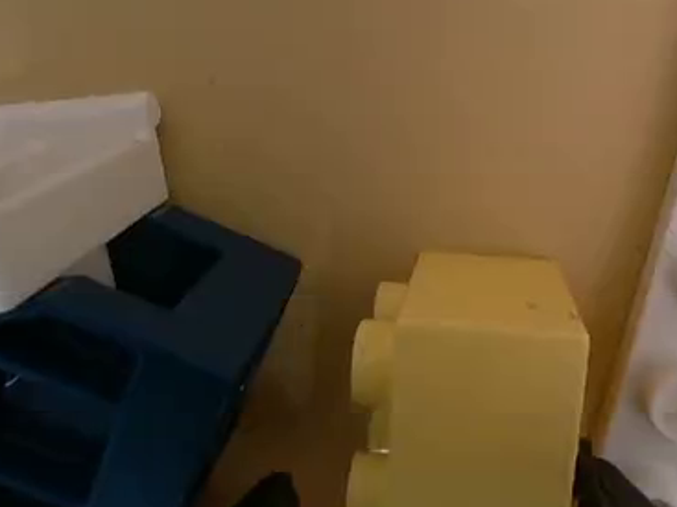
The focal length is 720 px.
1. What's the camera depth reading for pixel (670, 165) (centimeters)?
About 9.2 cm.
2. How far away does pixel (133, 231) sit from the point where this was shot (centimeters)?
Maybe 9.8 cm.
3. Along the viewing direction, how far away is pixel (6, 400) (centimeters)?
Around 8.2 cm.
